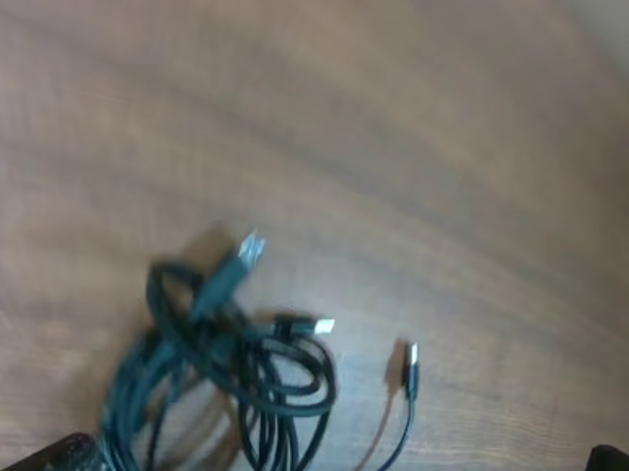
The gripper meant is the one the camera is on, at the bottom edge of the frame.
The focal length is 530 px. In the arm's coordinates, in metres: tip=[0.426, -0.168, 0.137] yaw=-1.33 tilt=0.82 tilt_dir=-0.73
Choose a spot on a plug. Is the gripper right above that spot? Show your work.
Plug: pixel (409, 369)
Going straight down, the gripper lands at: (92, 353)
Error right in the image ≈ 0.186 m
Error up in the image ≈ -0.029 m
Image right, in the arm's axes = (cos(yaw), sin(yaw)) = (cos(-1.33), sin(-1.33)) = (0.238, -0.971)
Image up, in the arm's axes = (-sin(yaw), cos(yaw)) = (0.971, 0.238)
Move = error right · image right + error up · image up = 0.186 · (0.238, -0.971) + (-0.029) · (0.971, 0.238) = (0.016, -0.188) m
Target = tip + move = (0.426, -0.168) + (0.016, -0.188) = (0.442, -0.356) m
Distance to move = √(0.016² + (-0.188)²) = 0.189 m
Lined up (within 0.02 m)? 0.189 ≥ 0.02, so no
